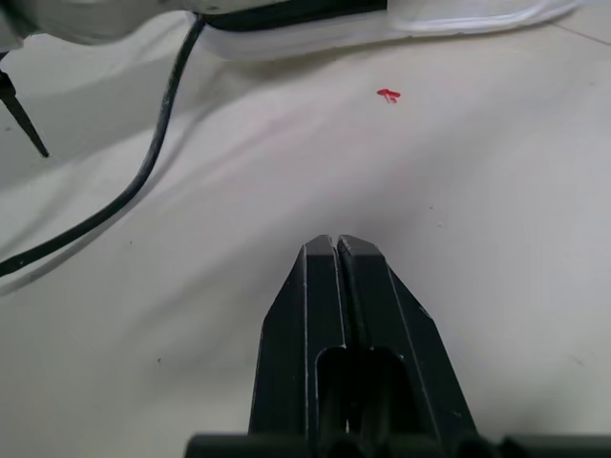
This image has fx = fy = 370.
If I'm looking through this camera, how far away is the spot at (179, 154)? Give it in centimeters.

18.6 centimeters.

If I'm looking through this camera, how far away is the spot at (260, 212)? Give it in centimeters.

16.2 centimeters.

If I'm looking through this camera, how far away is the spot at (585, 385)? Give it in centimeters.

11.5 centimeters.

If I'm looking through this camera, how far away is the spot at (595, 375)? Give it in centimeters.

11.6 centimeters.

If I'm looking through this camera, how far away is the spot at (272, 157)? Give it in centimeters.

17.9 centimeters.

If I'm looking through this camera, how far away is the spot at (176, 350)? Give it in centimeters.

13.1 centimeters.

